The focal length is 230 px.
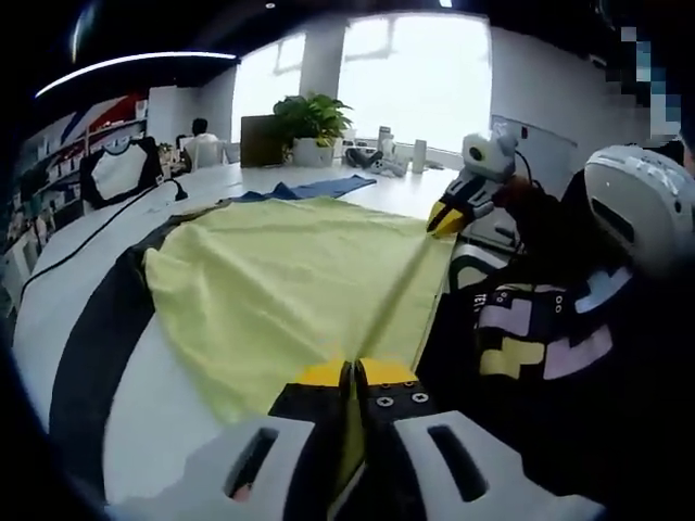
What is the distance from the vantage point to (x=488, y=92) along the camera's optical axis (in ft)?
5.08

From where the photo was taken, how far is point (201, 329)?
13.2cm

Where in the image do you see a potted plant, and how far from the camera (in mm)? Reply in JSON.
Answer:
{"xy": [310, 114], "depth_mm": 835}

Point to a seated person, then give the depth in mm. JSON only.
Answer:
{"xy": [199, 136], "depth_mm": 2014}

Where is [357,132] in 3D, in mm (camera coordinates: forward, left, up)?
(2444, -23, 1493)

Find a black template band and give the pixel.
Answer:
[98,337]

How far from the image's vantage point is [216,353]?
0.390 ft

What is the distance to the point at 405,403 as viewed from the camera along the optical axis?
66 millimetres

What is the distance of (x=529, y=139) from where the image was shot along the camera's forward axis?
1.37 meters

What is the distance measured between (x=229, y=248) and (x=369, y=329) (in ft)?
0.61

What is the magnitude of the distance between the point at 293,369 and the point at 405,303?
102mm

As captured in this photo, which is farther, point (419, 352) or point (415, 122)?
point (415, 122)

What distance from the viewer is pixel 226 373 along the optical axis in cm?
10.7

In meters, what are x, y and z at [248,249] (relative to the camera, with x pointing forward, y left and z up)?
(0.241, 0.123, 0.010)

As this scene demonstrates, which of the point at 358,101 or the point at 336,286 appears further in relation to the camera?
the point at 358,101

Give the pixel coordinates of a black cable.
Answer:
[86, 242]

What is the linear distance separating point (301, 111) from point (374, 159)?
1.276 feet

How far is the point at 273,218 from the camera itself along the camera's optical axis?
1.078ft

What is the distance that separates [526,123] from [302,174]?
214.2 centimetres

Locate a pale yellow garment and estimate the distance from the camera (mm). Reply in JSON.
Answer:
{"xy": [272, 282], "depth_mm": 191}

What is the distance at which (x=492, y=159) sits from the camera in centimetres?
25.6

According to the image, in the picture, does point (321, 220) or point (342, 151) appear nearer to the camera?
point (321, 220)
